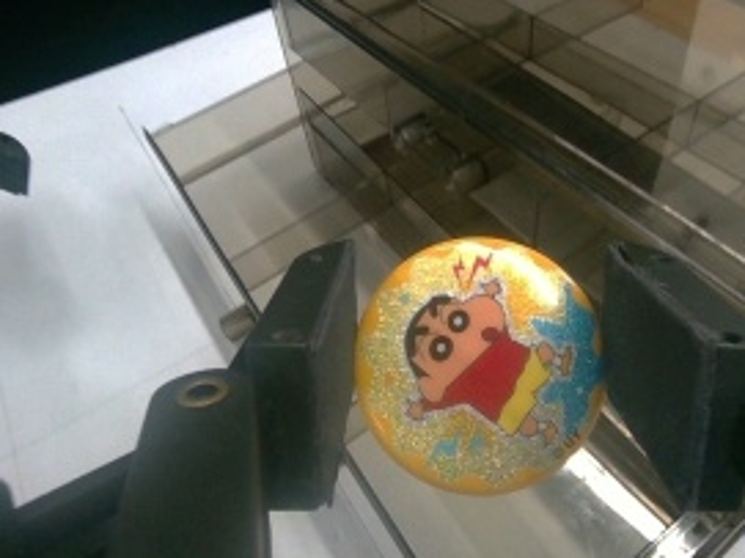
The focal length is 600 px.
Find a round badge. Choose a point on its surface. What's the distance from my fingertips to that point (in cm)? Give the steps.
Where the fingertips would meet: at (475, 289), depth ≈ 11.2 cm
Round badge: at (479, 372), depth ≈ 8.5 cm
Ahead = object depth - fingertip depth = 8.5 - 11.2 = -2.7 cm
Right of the fingertips ≈ -0.1 cm
Down from the fingertips ≈ 1.0 cm
Straight-line distance = √(ahead² + right² + down²) = √((-2.7)² + (-0.1)² + 1.0²) = 2.9 cm
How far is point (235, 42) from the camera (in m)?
0.40
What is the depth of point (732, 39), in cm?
20.5
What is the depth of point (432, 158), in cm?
17.1
